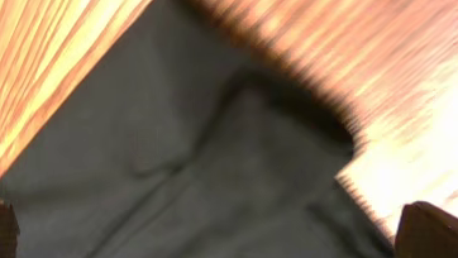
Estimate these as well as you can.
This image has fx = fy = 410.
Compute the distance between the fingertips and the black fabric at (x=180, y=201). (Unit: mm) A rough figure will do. 119
